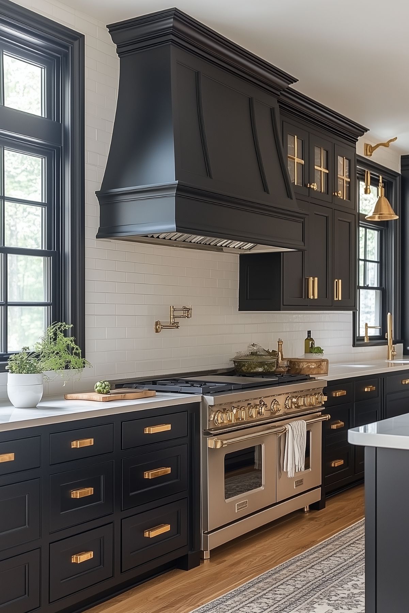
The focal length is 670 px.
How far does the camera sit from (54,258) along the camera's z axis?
376 cm

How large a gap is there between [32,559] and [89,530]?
0.34 m

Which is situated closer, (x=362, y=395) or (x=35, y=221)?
(x=35, y=221)

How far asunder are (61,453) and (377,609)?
4.65 ft

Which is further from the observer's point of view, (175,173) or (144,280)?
(144,280)

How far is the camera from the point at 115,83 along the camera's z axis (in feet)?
13.2

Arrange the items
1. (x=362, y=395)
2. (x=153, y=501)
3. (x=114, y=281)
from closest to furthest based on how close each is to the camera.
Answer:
(x=153, y=501)
(x=114, y=281)
(x=362, y=395)

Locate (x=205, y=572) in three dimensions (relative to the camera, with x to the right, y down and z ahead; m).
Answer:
(0.01, 1.41, 3.53)

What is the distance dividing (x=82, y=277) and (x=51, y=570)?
1599 millimetres

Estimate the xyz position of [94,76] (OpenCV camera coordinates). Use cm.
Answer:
(-65, -135, 390)

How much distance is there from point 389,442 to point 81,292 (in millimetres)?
2110

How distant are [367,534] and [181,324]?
247 centimetres

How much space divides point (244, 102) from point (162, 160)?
38.4 inches

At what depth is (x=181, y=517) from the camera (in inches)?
140

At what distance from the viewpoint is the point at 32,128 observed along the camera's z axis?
360 cm

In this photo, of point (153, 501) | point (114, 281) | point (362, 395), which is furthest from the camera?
point (362, 395)

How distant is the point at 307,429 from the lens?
4.56 m

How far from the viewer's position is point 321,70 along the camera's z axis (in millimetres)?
4809

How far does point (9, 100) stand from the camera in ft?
11.7

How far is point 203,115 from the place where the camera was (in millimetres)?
3926

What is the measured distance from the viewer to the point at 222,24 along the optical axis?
3.99 meters

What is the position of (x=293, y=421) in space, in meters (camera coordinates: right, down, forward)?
(0.58, 0.75, 4.34)

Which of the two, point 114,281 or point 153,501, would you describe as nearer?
point 153,501
